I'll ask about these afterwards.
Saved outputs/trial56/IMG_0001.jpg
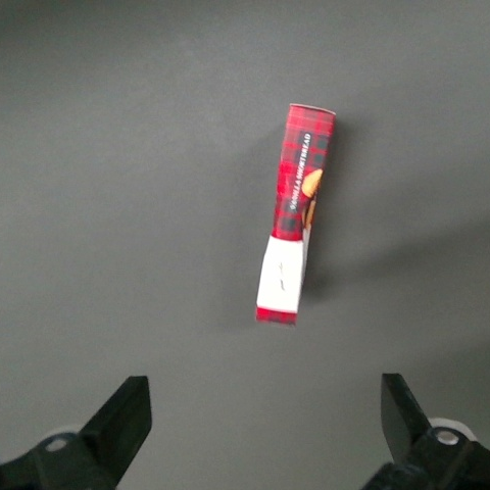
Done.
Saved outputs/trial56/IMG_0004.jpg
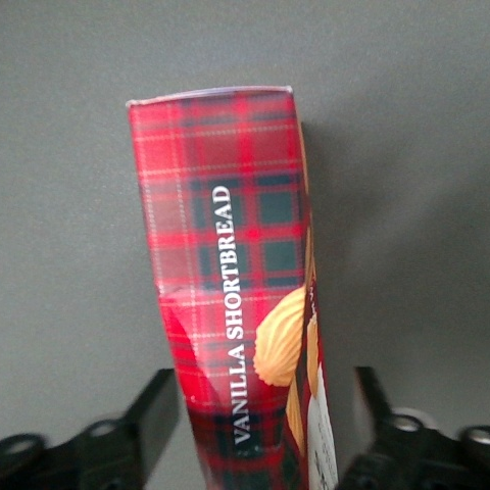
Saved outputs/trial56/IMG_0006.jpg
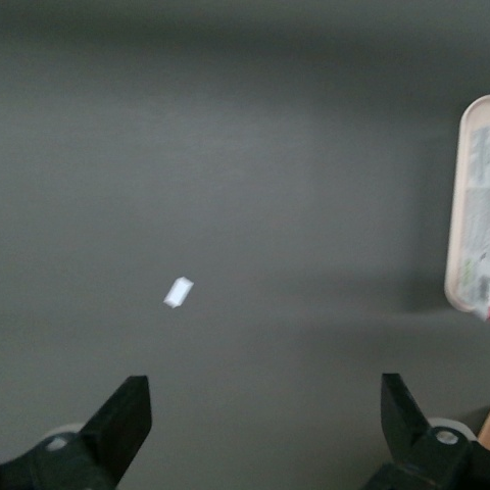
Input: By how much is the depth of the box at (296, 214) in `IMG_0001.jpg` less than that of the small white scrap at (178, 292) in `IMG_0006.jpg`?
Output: 0.149 m
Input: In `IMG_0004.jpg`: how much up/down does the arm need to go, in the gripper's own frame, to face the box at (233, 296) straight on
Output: 0.051 m up
